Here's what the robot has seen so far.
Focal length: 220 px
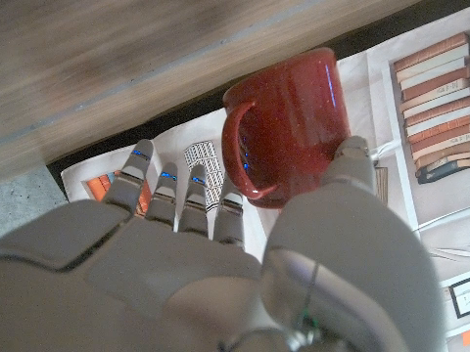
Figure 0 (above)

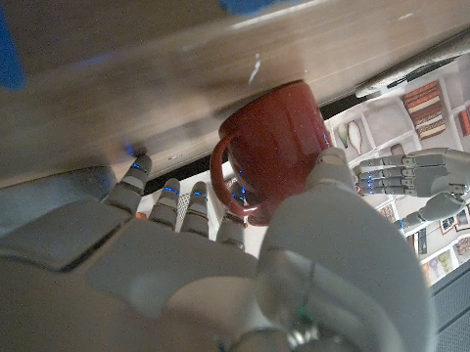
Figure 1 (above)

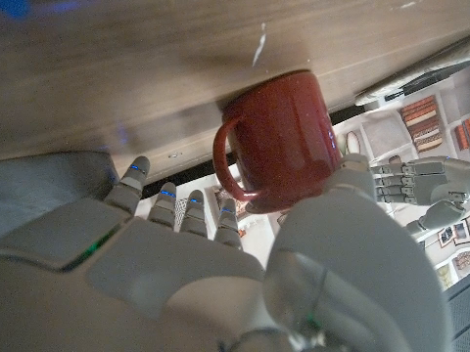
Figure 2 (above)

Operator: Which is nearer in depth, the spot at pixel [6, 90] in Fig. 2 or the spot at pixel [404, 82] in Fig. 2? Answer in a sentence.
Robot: Of the two, the spot at pixel [6, 90] in Fig. 2 and the spot at pixel [404, 82] in Fig. 2, the one nearest the camera is the spot at pixel [6, 90] in Fig. 2.
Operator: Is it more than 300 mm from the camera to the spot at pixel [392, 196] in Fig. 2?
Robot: Yes.
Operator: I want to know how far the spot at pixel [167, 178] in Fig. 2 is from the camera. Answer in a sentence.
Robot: The spot at pixel [167, 178] in Fig. 2 has a depth from the camera of 727 mm.
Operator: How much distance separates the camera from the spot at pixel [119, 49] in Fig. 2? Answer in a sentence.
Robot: The spot at pixel [119, 49] in Fig. 2 has a depth from the camera of 64 mm.
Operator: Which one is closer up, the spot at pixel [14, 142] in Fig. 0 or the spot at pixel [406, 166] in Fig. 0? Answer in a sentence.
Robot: Comparing the spot at pixel [14, 142] in Fig. 0 and the spot at pixel [406, 166] in Fig. 0, the smaller distance from the camera belongs to the spot at pixel [14, 142] in Fig. 0.
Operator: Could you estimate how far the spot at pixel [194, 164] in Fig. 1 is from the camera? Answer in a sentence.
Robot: The distance between the lens and the spot at pixel [194, 164] in Fig. 1 is 739 mm.
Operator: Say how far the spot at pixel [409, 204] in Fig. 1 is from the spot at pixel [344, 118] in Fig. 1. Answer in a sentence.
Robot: Measured in 3D, the distance from the spot at pixel [409, 204] in Fig. 1 to the spot at pixel [344, 118] in Fig. 1 is 445 mm.
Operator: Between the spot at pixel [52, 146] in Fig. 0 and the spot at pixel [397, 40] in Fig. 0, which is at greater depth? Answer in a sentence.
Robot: Of the spot at pixel [52, 146] in Fig. 0 and the spot at pixel [397, 40] in Fig. 0, the more remote from the camera is the spot at pixel [397, 40] in Fig. 0.
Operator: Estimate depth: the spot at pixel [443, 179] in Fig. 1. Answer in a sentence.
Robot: The estimated depth of the spot at pixel [443, 179] in Fig. 1 from the camera is 341 mm.
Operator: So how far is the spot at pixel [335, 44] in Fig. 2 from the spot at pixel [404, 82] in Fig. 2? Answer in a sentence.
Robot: The direct distance between the spot at pixel [335, 44] in Fig. 2 and the spot at pixel [404, 82] in Fig. 2 works out to 395 mm.
